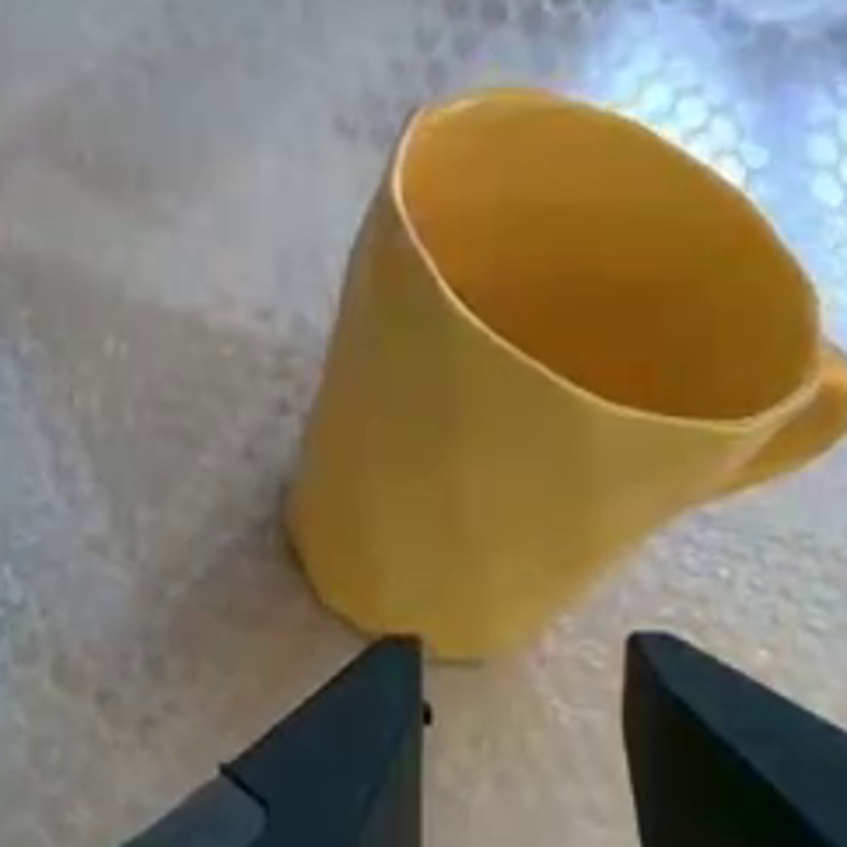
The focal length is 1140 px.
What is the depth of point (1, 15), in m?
0.35
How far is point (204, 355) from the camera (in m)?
0.29
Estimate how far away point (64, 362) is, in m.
0.28
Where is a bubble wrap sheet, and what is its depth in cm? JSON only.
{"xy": [106, 159], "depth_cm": 32.6}
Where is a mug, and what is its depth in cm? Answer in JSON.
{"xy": [526, 414], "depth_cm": 19.0}
